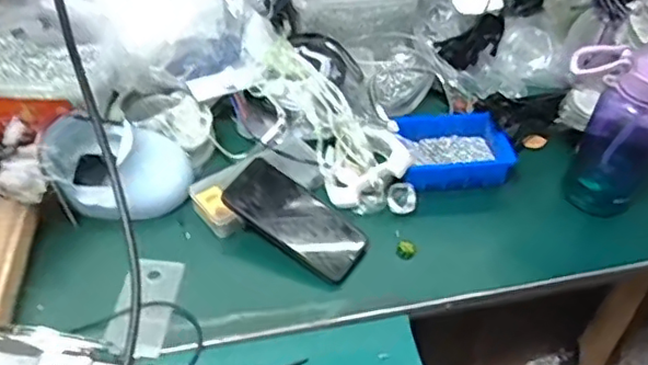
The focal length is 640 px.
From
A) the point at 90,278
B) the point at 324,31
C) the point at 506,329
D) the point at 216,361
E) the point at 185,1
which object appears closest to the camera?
the point at 216,361

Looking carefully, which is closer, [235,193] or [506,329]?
[235,193]

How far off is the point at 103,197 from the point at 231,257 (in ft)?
0.544

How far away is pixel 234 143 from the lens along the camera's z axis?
0.873 metres

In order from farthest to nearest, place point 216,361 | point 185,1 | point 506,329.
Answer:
point 506,329, point 185,1, point 216,361

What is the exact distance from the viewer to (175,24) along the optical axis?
2.857 feet

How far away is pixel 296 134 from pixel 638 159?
1.477 feet

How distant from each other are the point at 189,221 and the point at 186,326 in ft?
0.493

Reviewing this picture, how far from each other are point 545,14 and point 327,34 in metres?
0.355

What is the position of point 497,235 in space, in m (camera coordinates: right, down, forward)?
(0.213, 0.065, 0.775)

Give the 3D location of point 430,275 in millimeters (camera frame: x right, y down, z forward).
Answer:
(125, 109, 739)

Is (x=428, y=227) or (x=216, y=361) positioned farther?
(x=428, y=227)

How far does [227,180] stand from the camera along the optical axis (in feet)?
2.570

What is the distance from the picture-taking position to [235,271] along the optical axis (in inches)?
28.37

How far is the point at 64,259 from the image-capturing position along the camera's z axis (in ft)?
2.337

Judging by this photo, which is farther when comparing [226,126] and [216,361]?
[226,126]

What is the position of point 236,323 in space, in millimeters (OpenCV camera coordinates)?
(-92, 149, 667)

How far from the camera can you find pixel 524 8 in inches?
41.12

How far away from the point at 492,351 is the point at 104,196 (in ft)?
2.626

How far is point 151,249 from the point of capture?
2.397ft

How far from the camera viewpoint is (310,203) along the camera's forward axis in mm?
745

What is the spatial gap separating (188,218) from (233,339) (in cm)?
17.6

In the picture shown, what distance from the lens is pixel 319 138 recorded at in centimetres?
82.2
